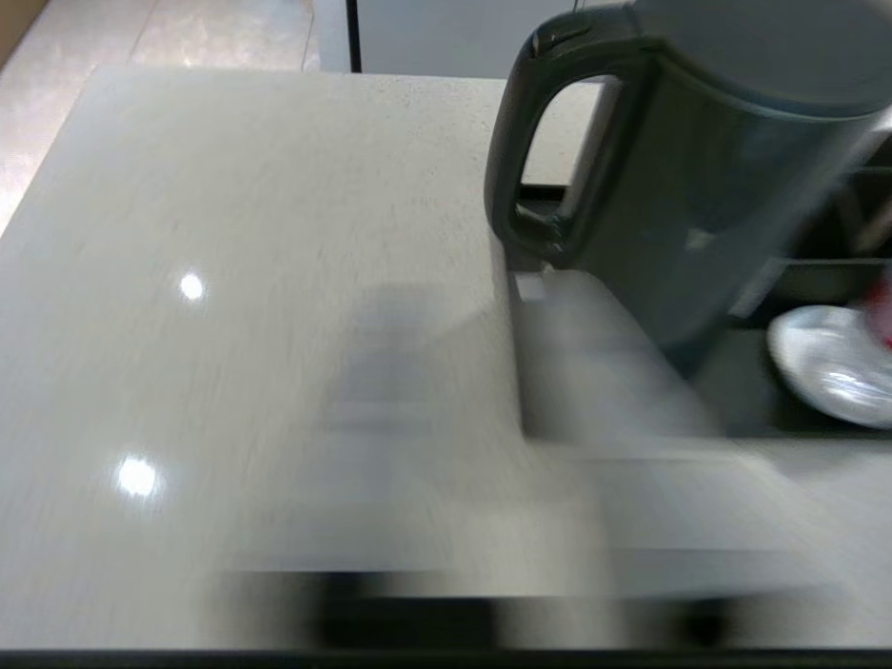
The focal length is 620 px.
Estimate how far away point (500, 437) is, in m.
0.436
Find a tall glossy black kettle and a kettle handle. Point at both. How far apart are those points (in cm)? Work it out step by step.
Tall glossy black kettle: pixel (758, 70), depth ≈ 27.2 cm
Kettle handle: pixel (588, 44), depth ≈ 28.5 cm
Gap in the image plane ≈ 7.4 cm
Depth gap = 28.5 - 27.2 = 1.3 cm
Distance = √(gap in the image plane² + depth gap²) = √(7.4² + 1.3²) = 7.5 cm
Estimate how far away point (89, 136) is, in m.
0.609
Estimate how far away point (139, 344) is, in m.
0.471
